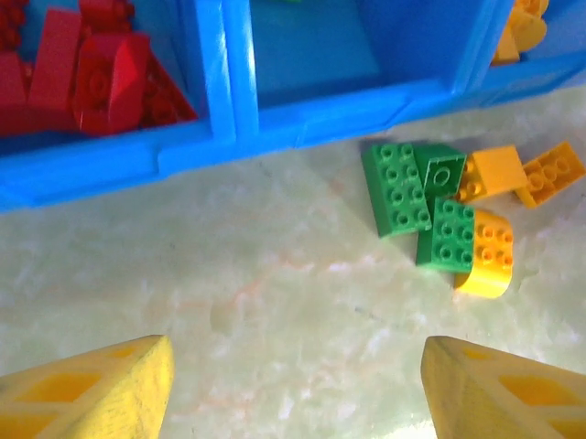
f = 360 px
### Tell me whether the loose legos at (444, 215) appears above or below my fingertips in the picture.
above

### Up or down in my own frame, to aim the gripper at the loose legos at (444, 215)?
down

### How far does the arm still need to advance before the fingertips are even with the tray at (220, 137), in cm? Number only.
11.5

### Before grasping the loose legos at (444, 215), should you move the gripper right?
yep

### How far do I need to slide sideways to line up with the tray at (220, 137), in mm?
left: 41

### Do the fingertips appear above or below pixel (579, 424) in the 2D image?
above

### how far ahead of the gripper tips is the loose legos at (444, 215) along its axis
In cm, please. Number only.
15.3

